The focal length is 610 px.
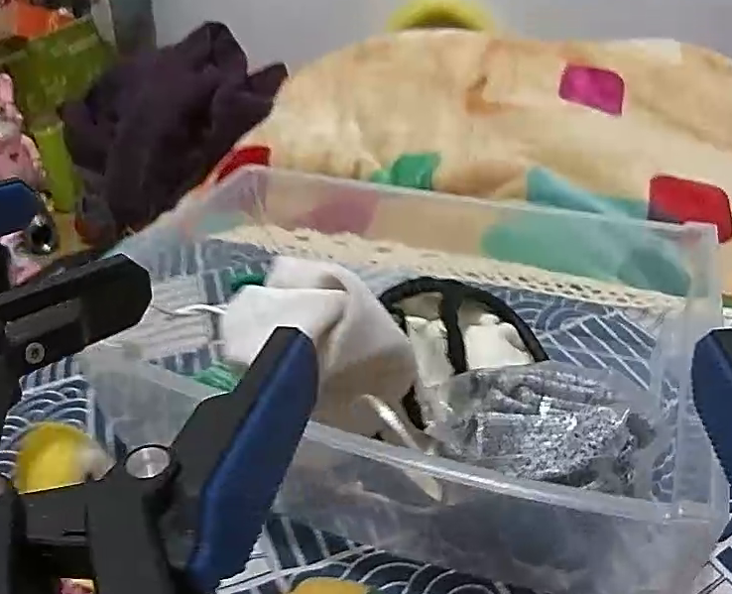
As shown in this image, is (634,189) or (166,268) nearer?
(166,268)

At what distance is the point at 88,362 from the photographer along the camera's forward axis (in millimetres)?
236

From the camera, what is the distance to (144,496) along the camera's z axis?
79 mm

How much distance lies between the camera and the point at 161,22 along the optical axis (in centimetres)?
170.9

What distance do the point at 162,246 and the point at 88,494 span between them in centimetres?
22.7

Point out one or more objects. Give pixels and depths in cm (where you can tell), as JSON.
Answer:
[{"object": "clear bag", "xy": [549, 421]}, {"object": "box", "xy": [678, 521], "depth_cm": 14.1}]

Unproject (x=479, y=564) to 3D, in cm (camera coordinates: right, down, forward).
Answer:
(3.5, 9.7, 20.2)

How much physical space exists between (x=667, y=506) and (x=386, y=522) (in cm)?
9.7

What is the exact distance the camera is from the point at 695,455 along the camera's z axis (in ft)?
0.529

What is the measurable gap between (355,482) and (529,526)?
0.184 ft

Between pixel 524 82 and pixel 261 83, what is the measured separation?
1.354 feet

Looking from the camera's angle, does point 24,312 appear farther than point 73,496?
Yes

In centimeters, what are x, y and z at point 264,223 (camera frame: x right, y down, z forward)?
(-6.1, -4.2, 36.3)

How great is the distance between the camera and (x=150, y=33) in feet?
5.539

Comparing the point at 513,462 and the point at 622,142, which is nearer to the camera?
the point at 513,462

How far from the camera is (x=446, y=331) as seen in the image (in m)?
0.267

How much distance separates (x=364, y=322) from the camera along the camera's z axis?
0.699ft

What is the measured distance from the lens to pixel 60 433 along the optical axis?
0.231m
